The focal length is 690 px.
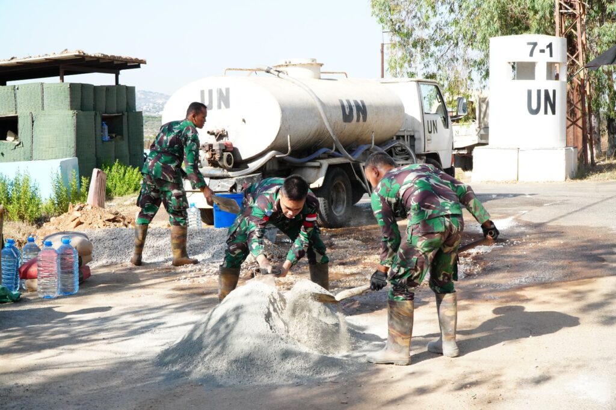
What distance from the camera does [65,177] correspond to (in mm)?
14578

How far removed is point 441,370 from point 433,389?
0.33 metres

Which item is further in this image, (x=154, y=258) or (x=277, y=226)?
(x=154, y=258)

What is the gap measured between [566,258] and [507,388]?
15.2 feet

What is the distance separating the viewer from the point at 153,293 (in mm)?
7094

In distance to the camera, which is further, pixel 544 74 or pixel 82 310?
pixel 544 74

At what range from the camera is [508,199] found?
48.6ft

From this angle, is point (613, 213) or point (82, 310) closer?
point (82, 310)

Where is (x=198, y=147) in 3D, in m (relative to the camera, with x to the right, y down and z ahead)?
(-1.28, -0.67, 8.04)

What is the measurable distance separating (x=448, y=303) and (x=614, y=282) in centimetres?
303

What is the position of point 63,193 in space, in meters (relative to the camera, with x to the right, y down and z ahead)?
(-4.59, -0.21, 12.94)

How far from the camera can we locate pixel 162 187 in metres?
8.05

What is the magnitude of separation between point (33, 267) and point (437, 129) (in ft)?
31.1

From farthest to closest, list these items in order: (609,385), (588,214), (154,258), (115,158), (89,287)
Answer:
(115,158), (588,214), (154,258), (89,287), (609,385)

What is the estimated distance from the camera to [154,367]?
4.78 meters

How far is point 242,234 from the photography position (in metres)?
5.70

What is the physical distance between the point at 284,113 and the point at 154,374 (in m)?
6.24

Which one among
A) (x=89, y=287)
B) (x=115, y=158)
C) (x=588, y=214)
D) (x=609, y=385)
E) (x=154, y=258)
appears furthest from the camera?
(x=115, y=158)

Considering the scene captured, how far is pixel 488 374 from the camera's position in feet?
14.6

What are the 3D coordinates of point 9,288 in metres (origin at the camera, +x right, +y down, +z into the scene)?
(-3.04, 0.86, 7.04)

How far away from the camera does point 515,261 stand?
8.34m

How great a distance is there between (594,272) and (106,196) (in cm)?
1155

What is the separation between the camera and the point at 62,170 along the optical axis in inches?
571
